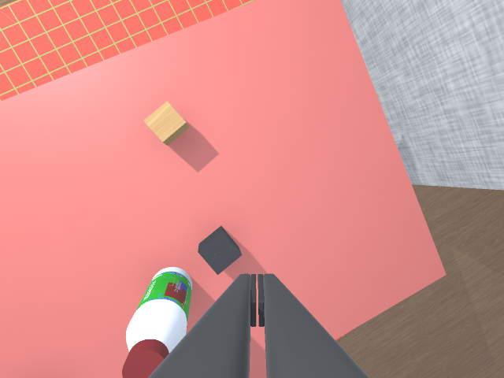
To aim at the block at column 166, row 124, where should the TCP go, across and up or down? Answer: 0.093 m left, 0.090 m up
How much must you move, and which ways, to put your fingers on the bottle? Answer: 0.079 m left, 0.071 m down, 0.065 m forward
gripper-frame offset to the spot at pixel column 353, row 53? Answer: 0.125 m right, 0.183 m up, 0.244 m forward
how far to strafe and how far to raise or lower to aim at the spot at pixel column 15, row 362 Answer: 0.272 m left, 0.174 m down
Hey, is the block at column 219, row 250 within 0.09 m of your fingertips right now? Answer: no
